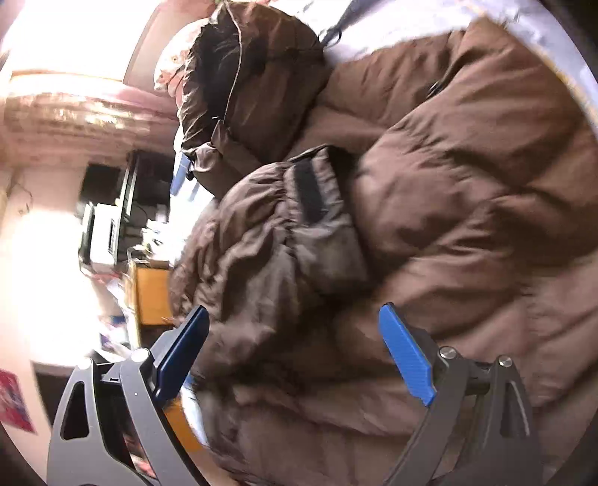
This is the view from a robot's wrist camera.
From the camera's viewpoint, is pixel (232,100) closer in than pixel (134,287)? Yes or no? yes
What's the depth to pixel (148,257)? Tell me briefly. Looking through the camera, pixel (148,257) is about 123.5 cm away.
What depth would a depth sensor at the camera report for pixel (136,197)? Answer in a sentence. From where the picture was taken, pixel (136,197) is about 143.9 cm away.
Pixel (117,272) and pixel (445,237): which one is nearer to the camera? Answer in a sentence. Of the two, pixel (117,272) and pixel (445,237), the one nearest the camera is pixel (445,237).
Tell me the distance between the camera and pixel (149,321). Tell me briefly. The image puts pixel (149,321) at a depth of 107.9 cm.
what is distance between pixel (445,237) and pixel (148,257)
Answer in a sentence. Measured in 3D, the distance from pixel (445,237) to pixel (148,257) is 152.1 cm.
